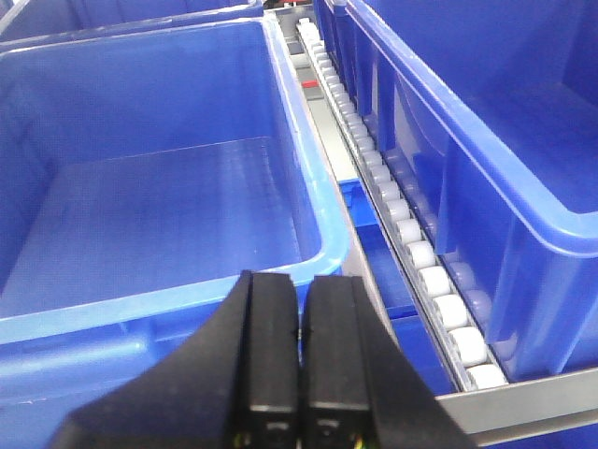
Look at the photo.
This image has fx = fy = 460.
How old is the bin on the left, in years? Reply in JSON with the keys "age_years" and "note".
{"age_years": null, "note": "The photo can't show how old the bin is."}
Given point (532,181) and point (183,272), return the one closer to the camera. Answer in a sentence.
The nearer to the camera, of point (532,181) and point (183,272), is point (532,181).
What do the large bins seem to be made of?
Plastic
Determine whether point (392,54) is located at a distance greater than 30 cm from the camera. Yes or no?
yes
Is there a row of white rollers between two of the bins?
Yes, there is.
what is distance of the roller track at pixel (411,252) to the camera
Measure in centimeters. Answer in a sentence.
In camera coordinates, the roller track at pixel (411,252) has a depth of 47.1 cm.
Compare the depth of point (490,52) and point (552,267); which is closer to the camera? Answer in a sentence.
Comparing how far point (490,52) and point (552,267) are from the camera, the nearer is point (552,267).
